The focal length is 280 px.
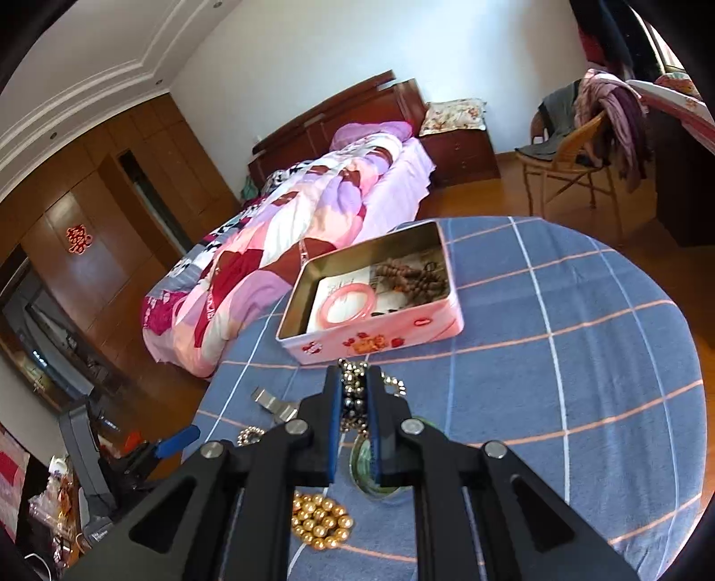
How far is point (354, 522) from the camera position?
15.7 cm

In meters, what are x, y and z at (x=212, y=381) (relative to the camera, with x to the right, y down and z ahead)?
(-0.210, 0.117, 0.373)

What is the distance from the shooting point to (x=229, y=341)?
0.77 m

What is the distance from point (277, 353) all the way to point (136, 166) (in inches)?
135.99

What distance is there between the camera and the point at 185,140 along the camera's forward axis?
266.2 centimetres

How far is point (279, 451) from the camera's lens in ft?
0.21

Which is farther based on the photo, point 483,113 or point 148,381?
point 148,381

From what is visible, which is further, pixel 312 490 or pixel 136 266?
pixel 136 266

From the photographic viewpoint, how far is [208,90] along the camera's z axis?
7.279 feet

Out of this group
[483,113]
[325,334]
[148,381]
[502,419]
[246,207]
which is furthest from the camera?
[246,207]

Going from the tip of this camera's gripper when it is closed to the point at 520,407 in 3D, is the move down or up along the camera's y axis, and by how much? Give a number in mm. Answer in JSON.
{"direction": "down", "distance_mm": 40}

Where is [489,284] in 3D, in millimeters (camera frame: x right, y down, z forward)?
(151, -23, 267)

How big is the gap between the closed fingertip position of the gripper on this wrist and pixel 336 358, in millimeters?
173

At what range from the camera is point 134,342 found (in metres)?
2.23

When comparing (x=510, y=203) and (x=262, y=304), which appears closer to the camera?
(x=262, y=304)

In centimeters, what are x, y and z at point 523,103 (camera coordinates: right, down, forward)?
(140.7, -162.8, 140.3)

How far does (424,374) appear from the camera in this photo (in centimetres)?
23.3

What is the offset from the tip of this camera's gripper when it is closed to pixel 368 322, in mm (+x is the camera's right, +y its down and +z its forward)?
(17, -20, 124)

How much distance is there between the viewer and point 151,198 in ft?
8.11

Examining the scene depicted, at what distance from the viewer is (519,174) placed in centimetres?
161.3

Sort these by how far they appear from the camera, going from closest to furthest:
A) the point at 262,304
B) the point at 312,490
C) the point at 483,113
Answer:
1. the point at 312,490
2. the point at 262,304
3. the point at 483,113

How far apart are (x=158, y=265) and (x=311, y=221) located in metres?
2.60

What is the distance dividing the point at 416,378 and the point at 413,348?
3.5 centimetres

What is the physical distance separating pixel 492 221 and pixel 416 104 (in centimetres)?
198.7

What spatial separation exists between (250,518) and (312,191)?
3.598 ft

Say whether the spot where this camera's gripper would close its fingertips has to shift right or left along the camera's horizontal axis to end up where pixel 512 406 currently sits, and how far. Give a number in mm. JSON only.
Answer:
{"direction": "right", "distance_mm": 122}

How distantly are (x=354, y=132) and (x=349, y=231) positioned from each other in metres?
1.46
